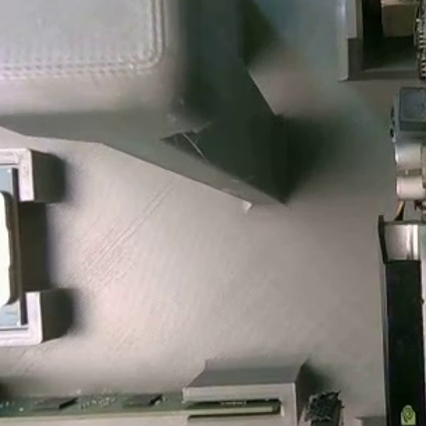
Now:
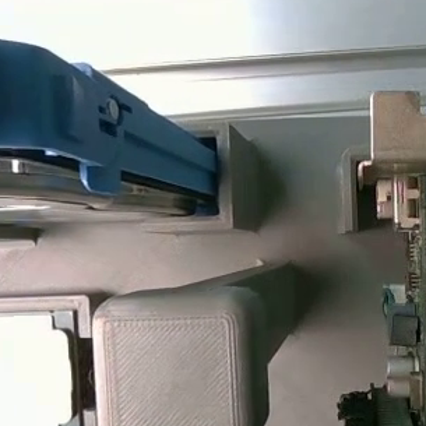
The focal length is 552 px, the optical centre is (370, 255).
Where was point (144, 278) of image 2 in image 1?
hidden
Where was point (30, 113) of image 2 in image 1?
out of view
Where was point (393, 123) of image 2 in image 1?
out of view
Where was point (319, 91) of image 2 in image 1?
out of view
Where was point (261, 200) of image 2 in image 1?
[246, 41]
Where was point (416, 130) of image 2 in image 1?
out of view
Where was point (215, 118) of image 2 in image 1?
out of view
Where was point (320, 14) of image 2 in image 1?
out of view
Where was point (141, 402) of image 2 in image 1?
out of view
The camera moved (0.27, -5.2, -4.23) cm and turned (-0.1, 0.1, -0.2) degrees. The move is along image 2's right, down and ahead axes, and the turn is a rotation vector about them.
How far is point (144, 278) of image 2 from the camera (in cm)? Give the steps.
In image 1: hidden, so can't triangulate
Depth by eye ≈ 23.5 cm
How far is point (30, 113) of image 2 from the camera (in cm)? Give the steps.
In image 1: out of view, so can't triangulate
Depth by eye ≈ 8.2 cm
